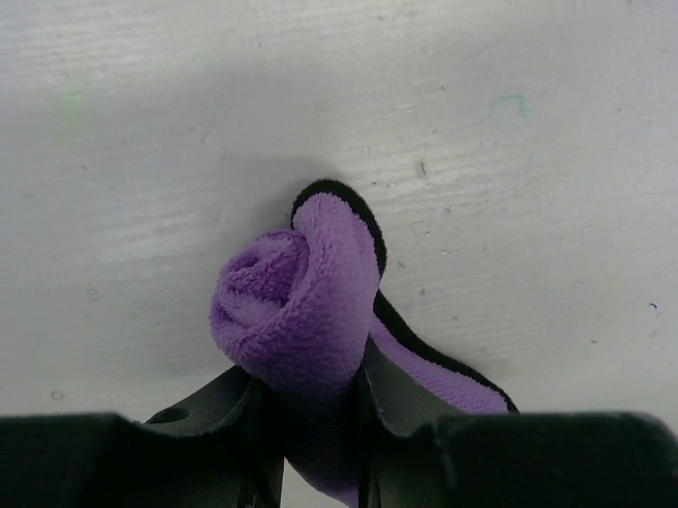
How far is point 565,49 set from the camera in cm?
13.7

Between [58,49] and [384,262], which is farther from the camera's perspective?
[384,262]

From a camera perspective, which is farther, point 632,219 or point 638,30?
point 632,219

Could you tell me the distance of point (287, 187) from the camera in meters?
0.139

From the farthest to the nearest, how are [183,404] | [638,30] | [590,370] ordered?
[590,370], [638,30], [183,404]

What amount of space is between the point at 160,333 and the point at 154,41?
3.84 inches

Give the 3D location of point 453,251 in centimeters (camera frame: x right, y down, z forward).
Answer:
(4.2, -0.2, 16.0)

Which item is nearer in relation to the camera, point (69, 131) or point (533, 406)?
point (69, 131)

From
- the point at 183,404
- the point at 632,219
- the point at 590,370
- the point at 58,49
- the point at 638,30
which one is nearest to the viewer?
the point at 183,404

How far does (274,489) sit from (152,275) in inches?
3.30

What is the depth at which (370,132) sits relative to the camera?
137 mm

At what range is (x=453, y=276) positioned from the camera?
0.541 feet

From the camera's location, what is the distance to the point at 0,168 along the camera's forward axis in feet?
0.400

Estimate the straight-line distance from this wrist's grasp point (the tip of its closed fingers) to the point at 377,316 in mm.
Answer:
25

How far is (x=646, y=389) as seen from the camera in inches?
8.39

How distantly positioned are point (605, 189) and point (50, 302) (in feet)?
0.687

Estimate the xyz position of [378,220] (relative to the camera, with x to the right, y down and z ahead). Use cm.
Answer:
(1.2, -1.3, 15.0)

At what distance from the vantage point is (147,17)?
0.114 metres

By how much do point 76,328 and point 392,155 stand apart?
12.7 centimetres

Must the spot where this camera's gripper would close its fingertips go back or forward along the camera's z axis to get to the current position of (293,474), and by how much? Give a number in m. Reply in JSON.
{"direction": "forward", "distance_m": 0.044}

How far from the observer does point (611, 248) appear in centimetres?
17.3

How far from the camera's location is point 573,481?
0.030m

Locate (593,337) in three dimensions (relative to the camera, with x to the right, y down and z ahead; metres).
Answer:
(0.116, 0.037, 0.192)

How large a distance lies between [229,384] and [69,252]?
0.086 m

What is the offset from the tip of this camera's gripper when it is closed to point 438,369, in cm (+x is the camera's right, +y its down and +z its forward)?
(4.5, 2.1, 1.8)

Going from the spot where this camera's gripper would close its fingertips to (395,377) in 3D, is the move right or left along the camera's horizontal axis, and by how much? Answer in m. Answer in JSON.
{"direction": "right", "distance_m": 0.019}
